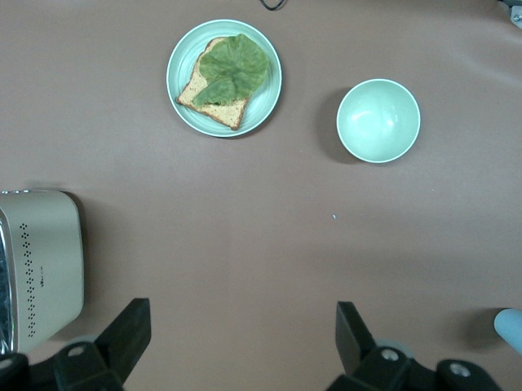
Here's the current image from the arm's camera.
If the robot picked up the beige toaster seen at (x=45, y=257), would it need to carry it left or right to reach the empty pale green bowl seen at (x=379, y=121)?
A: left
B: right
B: right
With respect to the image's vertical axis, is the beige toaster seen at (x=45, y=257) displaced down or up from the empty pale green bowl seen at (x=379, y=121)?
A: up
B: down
B: down
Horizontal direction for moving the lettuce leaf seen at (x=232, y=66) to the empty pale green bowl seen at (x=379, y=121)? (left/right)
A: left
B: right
B: right
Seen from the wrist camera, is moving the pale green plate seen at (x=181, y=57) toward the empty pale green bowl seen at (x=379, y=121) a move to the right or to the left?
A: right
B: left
A: right
